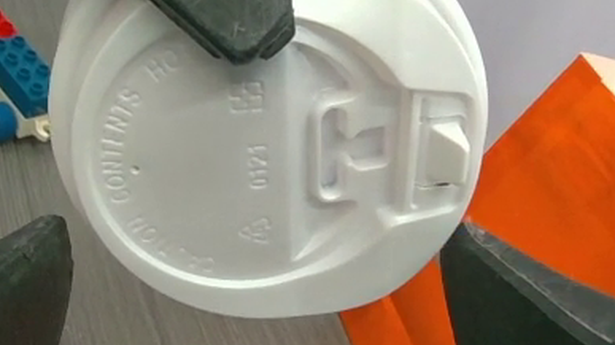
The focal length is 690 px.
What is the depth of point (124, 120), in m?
0.12
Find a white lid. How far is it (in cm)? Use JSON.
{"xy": [269, 177], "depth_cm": 12.8}
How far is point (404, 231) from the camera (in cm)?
13.4
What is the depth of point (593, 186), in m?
0.37
